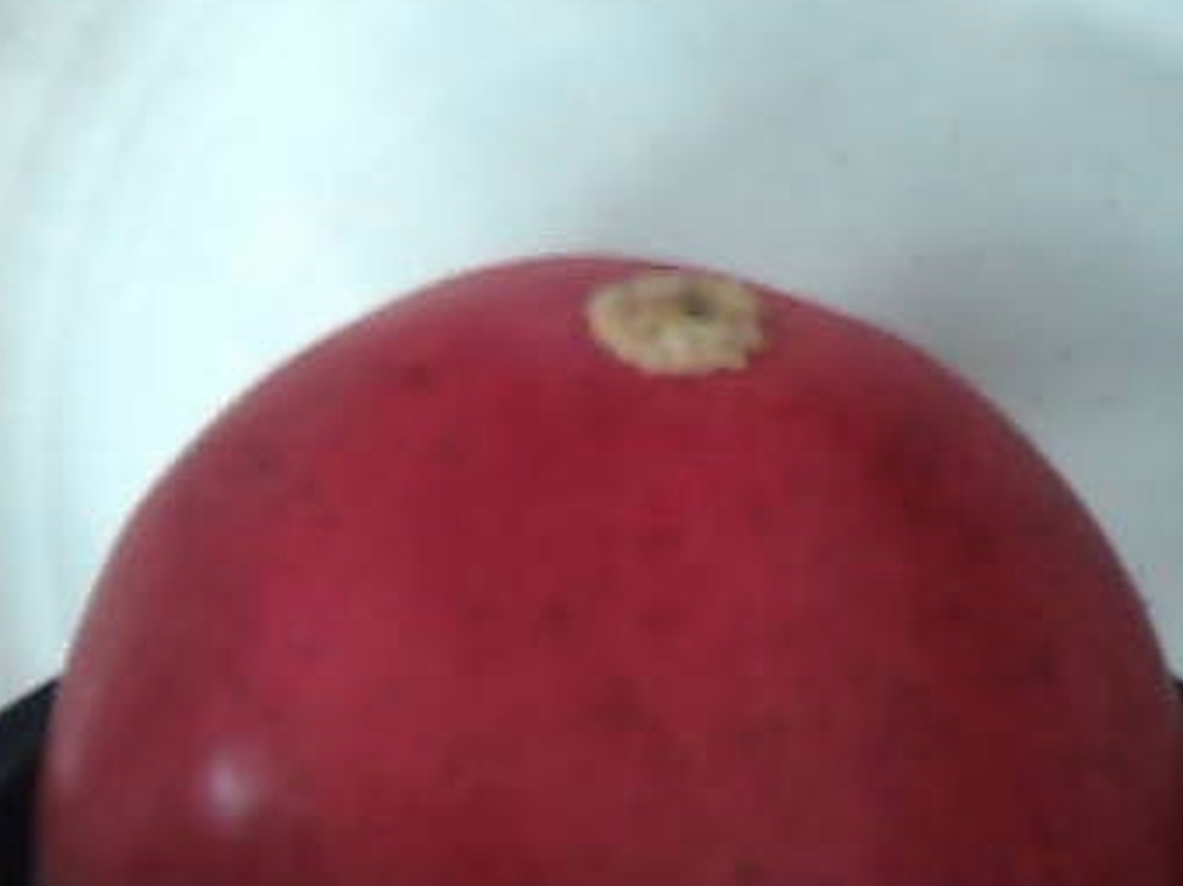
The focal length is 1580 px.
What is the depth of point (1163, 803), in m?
0.094
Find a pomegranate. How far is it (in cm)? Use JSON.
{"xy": [624, 730], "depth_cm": 8.3}
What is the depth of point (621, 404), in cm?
9.4
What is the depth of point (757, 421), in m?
0.094
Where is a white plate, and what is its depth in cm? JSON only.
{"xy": [148, 29], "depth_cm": 16.1}
